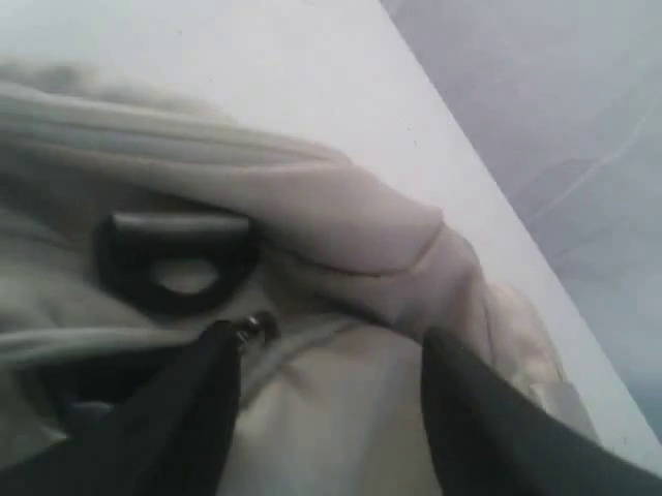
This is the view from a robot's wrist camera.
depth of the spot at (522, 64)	54.3 centimetres
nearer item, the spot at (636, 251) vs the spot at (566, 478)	the spot at (566, 478)
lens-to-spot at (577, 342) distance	44.1 centimetres
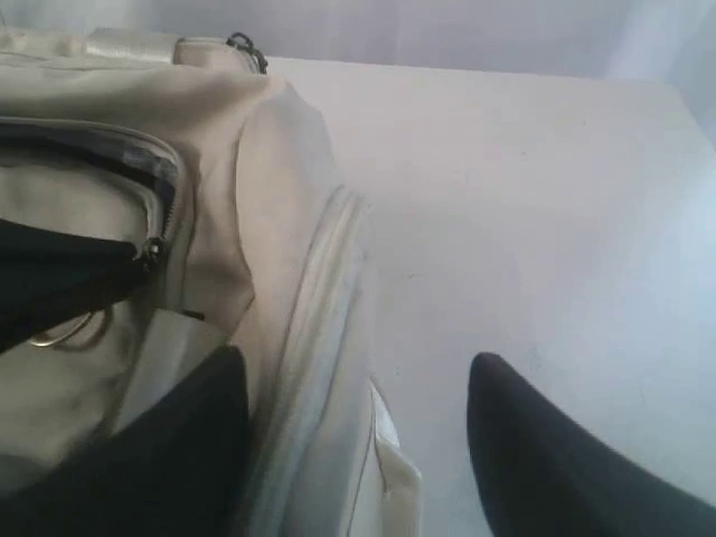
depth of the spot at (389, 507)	26.8 centimetres
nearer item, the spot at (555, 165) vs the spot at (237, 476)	the spot at (237, 476)
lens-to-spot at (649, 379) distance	33.2 centimetres
